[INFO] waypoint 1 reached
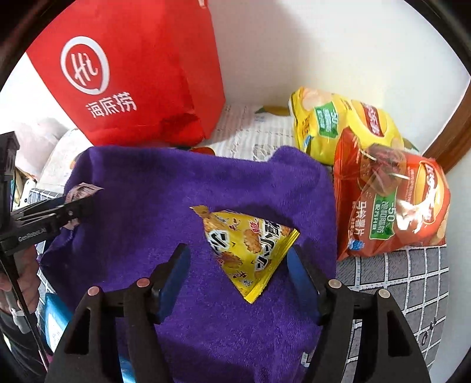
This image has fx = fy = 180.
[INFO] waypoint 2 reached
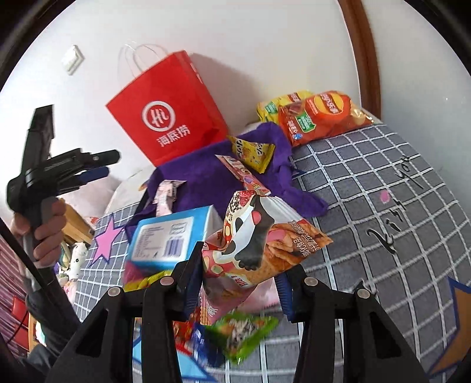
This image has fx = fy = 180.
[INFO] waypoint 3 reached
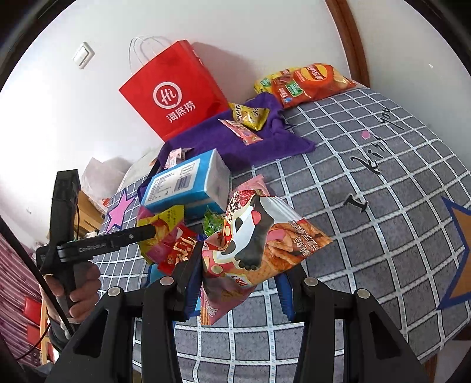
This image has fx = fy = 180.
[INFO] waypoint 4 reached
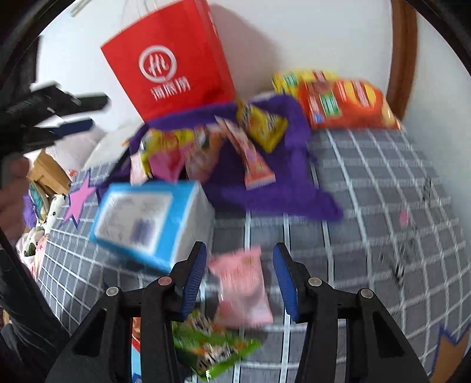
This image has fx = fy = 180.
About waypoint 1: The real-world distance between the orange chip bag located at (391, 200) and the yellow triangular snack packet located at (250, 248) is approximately 13.1 cm.
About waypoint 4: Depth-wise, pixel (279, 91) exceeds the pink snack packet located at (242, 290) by 17.0 cm.
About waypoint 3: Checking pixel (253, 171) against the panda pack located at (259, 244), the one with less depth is the panda pack located at (259, 244).
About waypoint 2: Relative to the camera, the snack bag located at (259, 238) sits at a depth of 7.9 cm.
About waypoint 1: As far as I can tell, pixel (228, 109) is 25.5 cm from the camera.
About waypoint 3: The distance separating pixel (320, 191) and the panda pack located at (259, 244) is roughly 16.3 cm.
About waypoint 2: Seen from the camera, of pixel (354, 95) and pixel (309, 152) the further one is pixel (354, 95).
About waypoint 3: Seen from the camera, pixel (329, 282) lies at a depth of 14.2 cm.
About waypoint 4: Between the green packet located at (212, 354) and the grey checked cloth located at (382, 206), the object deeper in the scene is the grey checked cloth.
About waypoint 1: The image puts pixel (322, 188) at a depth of 13.8 cm.
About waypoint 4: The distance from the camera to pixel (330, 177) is 20.9 cm.
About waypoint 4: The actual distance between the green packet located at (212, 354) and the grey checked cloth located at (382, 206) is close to 23.6 cm.
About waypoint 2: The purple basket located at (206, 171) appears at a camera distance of 39.7 cm.
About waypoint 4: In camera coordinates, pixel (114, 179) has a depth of 27.0 cm.
